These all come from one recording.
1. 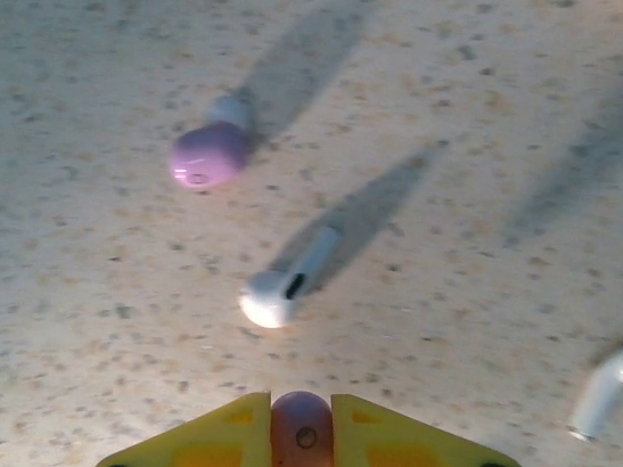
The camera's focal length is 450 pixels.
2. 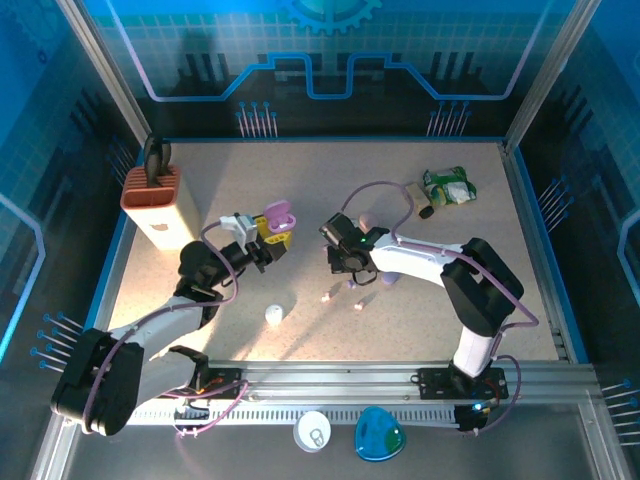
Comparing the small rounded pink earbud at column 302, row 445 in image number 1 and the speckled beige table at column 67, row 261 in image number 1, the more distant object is the speckled beige table.
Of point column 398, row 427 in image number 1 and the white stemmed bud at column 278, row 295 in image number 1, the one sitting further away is the white stemmed bud at column 278, row 295 in image number 1.
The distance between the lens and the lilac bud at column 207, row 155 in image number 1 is 118 mm.
